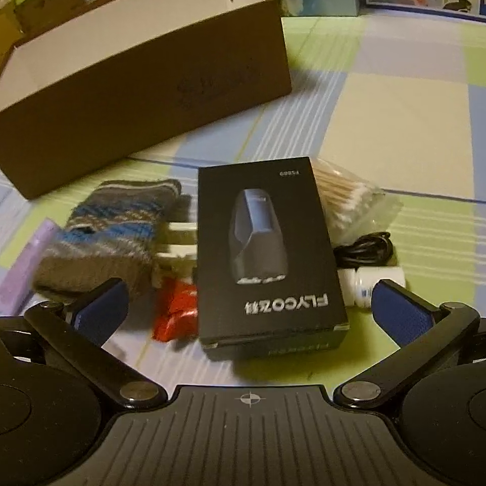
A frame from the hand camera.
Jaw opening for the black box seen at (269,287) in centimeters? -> 7.9
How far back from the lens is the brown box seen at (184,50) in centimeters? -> 34.0
